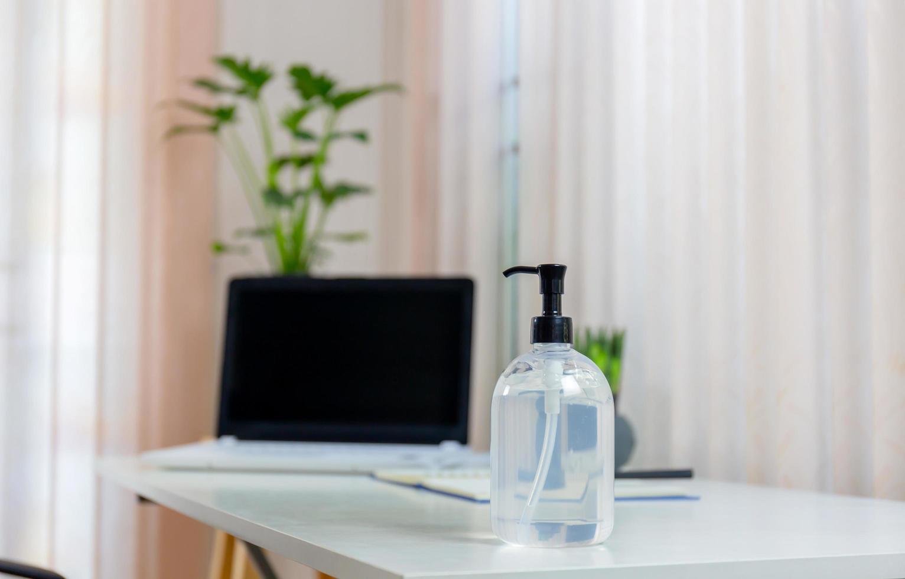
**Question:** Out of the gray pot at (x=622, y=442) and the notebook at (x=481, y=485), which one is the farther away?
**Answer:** gray pot

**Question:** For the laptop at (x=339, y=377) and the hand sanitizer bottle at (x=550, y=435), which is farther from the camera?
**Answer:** laptop

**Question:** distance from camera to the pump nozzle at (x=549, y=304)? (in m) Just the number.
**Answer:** 1.06

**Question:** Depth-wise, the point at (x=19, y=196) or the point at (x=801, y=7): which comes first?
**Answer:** point at (x=801, y=7)

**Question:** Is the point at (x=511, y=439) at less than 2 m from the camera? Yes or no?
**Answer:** Yes.

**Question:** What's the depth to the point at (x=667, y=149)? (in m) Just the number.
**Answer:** 1.73

